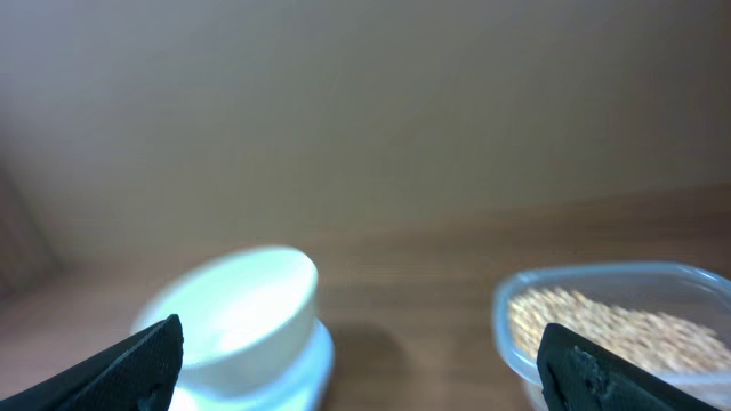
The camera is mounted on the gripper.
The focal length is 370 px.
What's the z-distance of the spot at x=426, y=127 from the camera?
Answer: 57.8 cm
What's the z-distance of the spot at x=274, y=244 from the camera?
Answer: 69.4 cm
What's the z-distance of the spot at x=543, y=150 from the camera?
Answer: 55.3 cm
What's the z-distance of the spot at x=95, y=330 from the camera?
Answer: 56.2 cm
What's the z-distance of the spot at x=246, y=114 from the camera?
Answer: 63.6 cm
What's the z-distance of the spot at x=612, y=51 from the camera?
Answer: 48.4 cm
